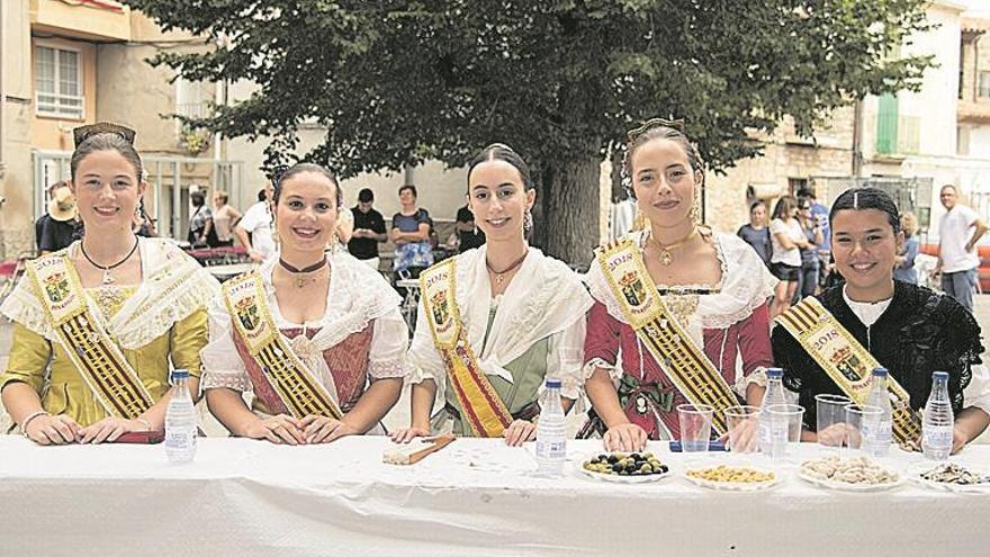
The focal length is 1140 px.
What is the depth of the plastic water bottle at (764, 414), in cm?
286.1
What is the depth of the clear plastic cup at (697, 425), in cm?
281.8
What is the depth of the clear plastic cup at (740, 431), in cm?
284.8
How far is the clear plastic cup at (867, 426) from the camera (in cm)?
289.5
